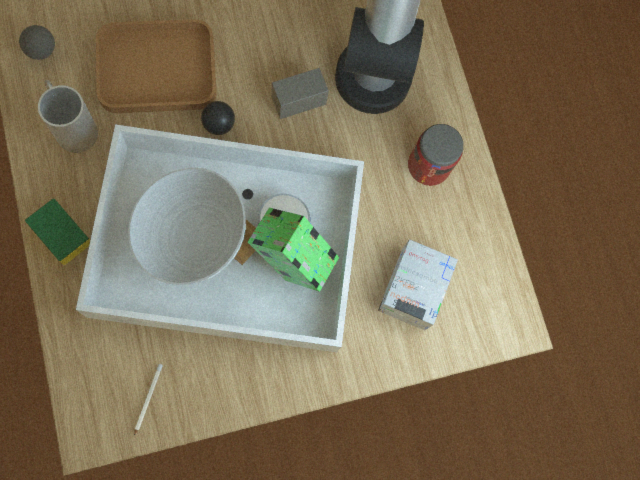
### Give the depth of the jar at (435, 154) relative to the camera.
1.23 m

### Give the depth of the surface at (390, 473) relative to the camera.
2.01 m

### Give the depth of the surface at (152, 477) relative to the camera.
1.96 m

